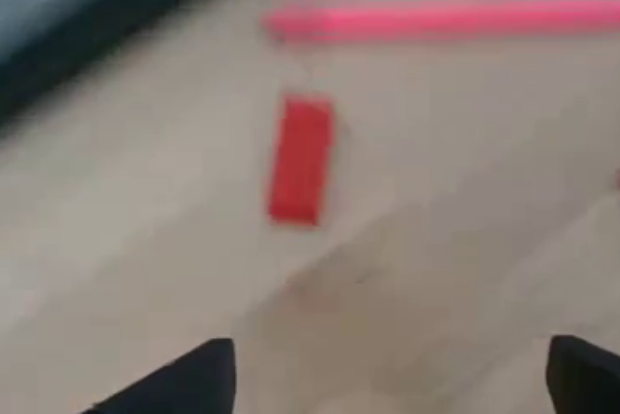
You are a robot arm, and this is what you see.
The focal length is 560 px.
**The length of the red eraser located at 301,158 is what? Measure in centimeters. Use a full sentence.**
Measured end to end, the red eraser located at 301,158 is approximately 5.2cm.

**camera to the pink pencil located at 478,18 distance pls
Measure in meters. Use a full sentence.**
From the viewpoint of this photo, the pink pencil located at 478,18 is 0.223m away.

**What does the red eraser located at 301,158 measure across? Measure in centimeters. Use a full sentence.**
The physical width of the red eraser located at 301,158 comes out to 2.2cm.

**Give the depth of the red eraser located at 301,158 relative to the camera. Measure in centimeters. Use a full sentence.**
Along the camera's viewing axis, the red eraser located at 301,158 is 21.6cm out.

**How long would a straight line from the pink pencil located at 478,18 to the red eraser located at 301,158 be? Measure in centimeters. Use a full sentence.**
The vector from the pink pencil located at 478,18 to the red eraser located at 301,158 has a length of 9.2cm.

